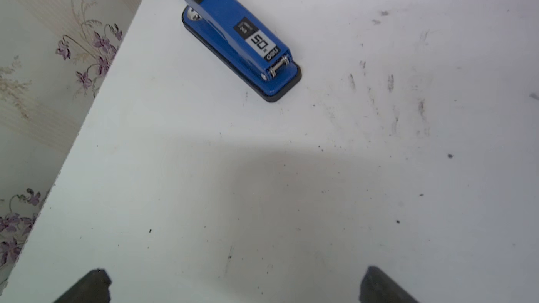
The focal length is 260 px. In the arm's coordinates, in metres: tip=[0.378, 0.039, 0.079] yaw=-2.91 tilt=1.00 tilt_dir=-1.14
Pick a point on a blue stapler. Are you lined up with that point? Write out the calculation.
Blue stapler: pixel (234, 29)
Where the gripper would land, going straight down: (271, 281)
Error right in the image ≈ -0.009 m
Error up in the image ≈ 0.156 m
Image right, in the arm's axes = (cos(yaw), sin(yaw)) = (cos(-2.91), sin(-2.91)) = (-0.973, -0.230)
Image up, in the arm's axes = (-sin(yaw), cos(yaw)) = (0.230, -0.973)
Move = error right · image right + error up · image up = -0.009 · (-0.973, -0.230) + 0.156 · (0.230, -0.973) = (0.045, -0.150) m
New position = tip + move = (0.378, 0.039) + (0.045, -0.150) = (0.423, -0.111) m
Distance to move = √(0.045² + (-0.150)²) = 0.157 m
Lined up (within 0.02 m)? 0.157 ≥ 0.02, so no
